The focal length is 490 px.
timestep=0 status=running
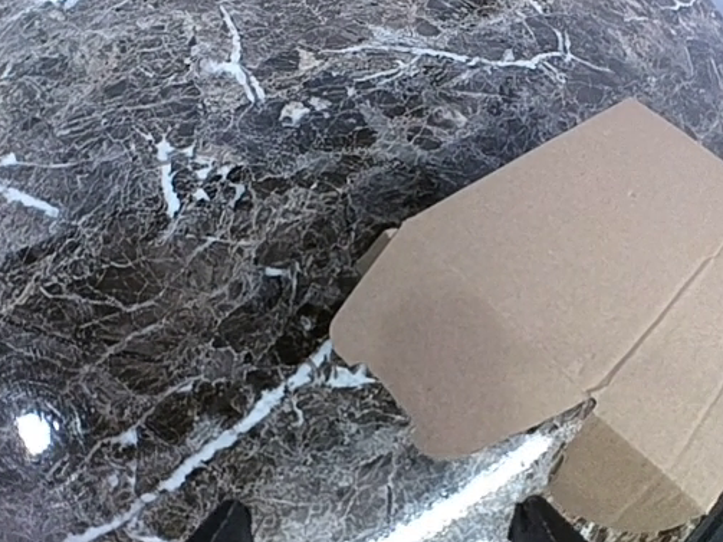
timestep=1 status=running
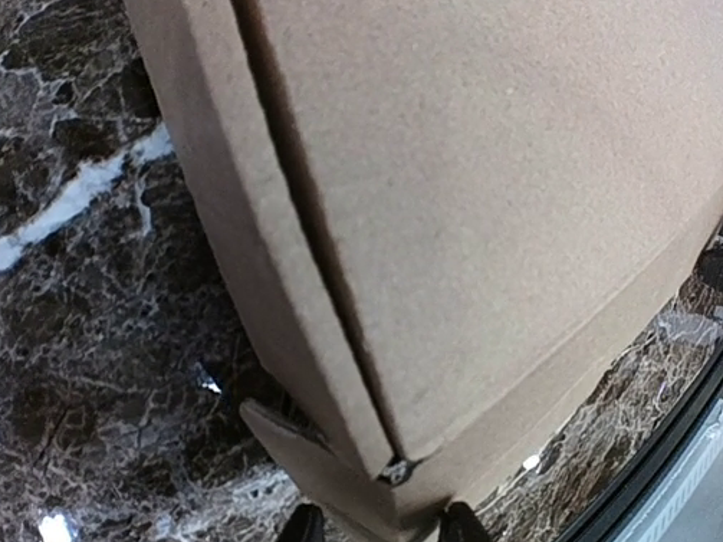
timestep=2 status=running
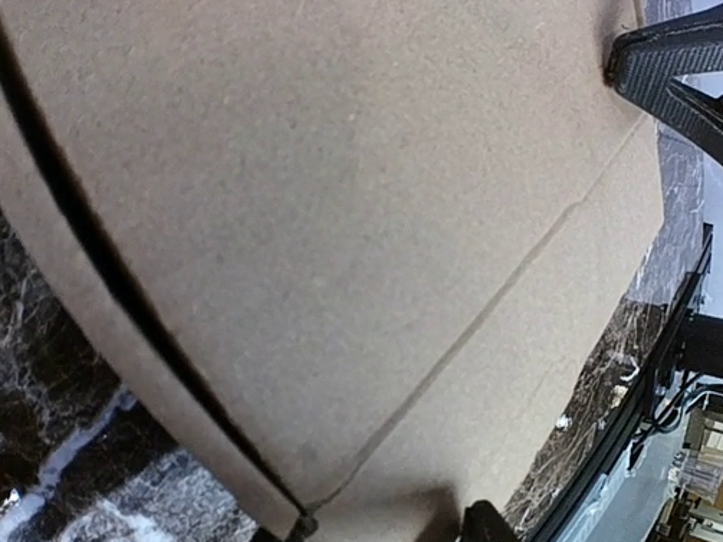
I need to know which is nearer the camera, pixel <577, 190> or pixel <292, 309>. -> Pixel <292, 309>.
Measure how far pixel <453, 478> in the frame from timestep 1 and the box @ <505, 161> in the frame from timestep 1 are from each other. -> 5.8 cm.
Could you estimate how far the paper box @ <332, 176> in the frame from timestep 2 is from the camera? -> 6.3 cm.
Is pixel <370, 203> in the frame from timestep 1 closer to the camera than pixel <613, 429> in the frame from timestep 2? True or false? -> True.
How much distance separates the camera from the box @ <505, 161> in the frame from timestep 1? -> 7.3 cm.
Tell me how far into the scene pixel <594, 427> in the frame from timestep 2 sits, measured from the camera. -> 31.5 cm.
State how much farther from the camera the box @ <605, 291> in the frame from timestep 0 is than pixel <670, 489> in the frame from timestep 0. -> 4.4 cm.
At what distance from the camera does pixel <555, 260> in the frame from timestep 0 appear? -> 16.5 cm.
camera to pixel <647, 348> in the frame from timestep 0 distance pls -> 14.1 cm.
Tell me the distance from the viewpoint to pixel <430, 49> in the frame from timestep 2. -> 7.2 cm.
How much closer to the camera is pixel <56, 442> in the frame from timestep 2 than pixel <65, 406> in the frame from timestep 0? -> 8.3 cm.
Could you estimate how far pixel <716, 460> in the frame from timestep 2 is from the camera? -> 61.0 cm.
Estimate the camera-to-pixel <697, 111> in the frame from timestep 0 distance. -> 35.8 cm.
